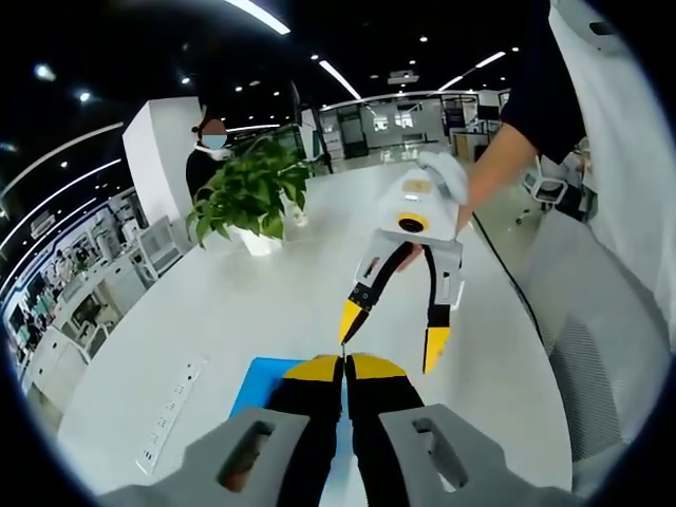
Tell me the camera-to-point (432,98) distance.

4490 mm

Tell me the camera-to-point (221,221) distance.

547 mm

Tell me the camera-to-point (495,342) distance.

248 mm

